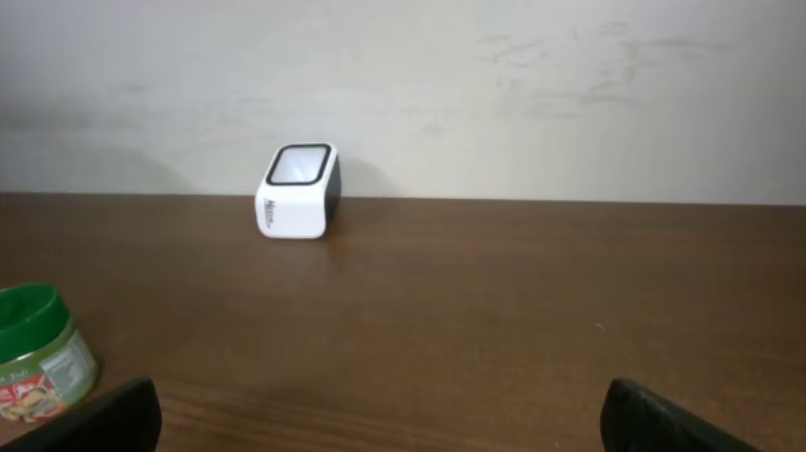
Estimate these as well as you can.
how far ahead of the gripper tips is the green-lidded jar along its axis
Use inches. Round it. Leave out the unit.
6
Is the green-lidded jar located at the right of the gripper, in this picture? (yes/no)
no
